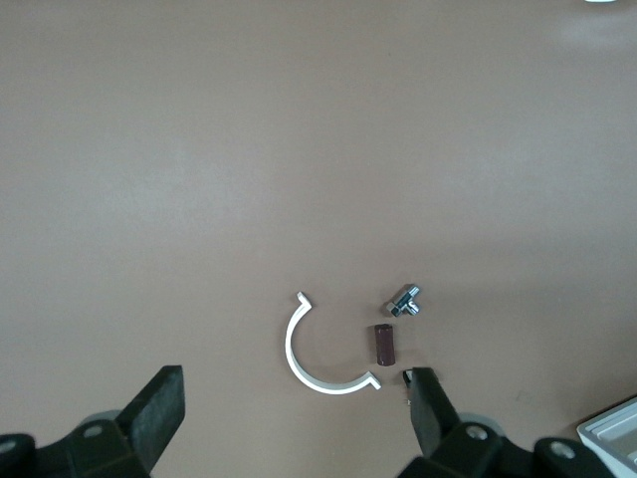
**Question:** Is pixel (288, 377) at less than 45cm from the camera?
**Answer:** No

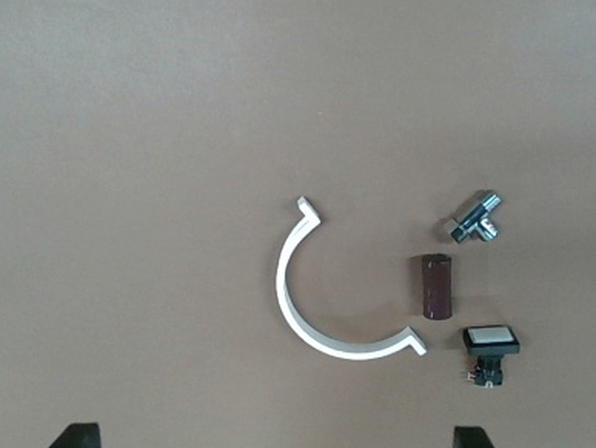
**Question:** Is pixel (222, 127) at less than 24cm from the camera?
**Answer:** No

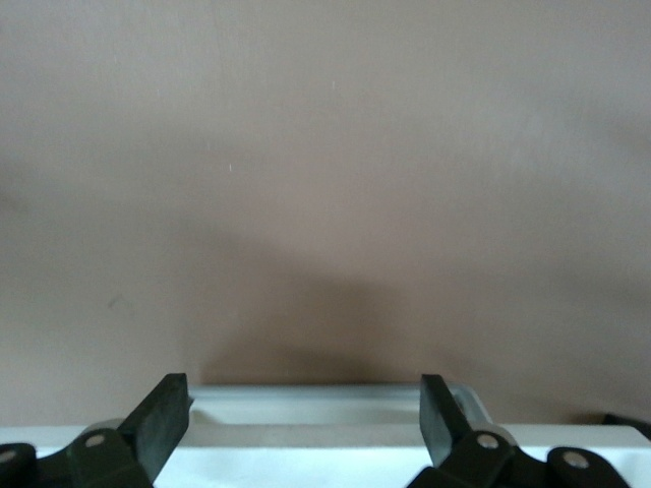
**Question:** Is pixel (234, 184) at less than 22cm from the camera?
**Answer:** No

